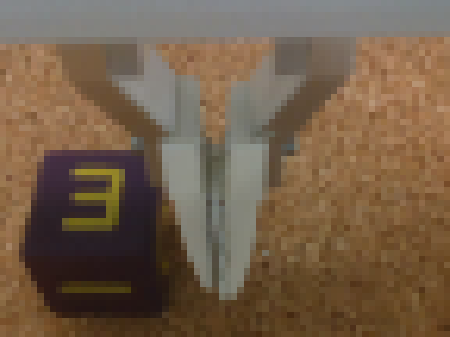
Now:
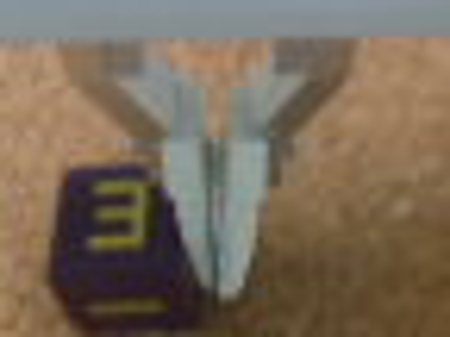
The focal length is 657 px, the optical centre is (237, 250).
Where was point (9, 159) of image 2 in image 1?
out of view
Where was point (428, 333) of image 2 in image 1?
[214, 316]
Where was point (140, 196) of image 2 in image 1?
moved
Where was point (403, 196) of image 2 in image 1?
hidden
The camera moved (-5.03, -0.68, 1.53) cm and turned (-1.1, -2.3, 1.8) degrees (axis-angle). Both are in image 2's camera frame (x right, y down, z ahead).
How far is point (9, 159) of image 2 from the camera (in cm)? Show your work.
Same point in image 1: out of view, so can't triangulate
Estimated depth ≈ 22.5 cm
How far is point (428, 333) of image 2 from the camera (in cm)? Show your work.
Same point in image 1: (214, 316)
Lens distortion: small
Without the rotation = (214, 316) rotated by (1.1, 2.3, -1.8) degrees = (242, 304)
Parallax in x = 242 - 428 = -186 px
Pixels from centre = 242 - 237 = 5 px
Depth = (focal length · move right - pixels from centre · move ahead) / parallax = (657 · (-5.03) - 5 · 1.53) / (-186) = (-3304.71 - 7.65) / (-186) = -3312.36 / (-186) = 17.8 cm
